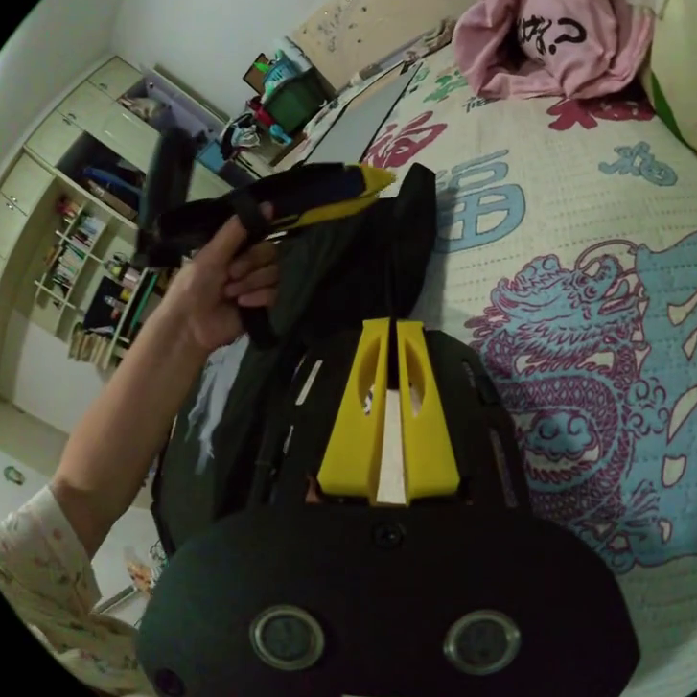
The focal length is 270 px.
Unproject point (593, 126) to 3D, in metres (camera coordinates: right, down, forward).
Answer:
(0.226, -0.210, 0.126)

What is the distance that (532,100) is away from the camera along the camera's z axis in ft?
0.638

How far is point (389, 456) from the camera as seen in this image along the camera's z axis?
0.173 metres

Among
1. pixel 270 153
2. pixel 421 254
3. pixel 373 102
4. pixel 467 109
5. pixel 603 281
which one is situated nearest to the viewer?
pixel 603 281

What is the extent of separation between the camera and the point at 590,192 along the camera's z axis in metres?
0.124

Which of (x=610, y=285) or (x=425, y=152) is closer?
(x=610, y=285)

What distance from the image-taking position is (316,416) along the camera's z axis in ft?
0.256

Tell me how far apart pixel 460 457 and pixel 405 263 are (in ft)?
0.576

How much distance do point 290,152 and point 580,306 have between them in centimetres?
213.4

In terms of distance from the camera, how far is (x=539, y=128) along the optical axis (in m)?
0.176

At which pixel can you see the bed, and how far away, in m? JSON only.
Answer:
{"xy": [601, 321], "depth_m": 0.104}

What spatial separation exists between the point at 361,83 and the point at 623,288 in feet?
6.305

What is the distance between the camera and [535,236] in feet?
0.493

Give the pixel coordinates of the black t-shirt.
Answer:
(383, 263)

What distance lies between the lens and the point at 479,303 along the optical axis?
6.56 inches

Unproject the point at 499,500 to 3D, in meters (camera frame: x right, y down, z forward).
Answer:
(0.034, 0.037, 0.052)

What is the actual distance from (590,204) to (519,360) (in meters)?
0.131

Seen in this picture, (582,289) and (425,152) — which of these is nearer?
(582,289)

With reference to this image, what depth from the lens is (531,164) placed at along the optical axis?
171mm
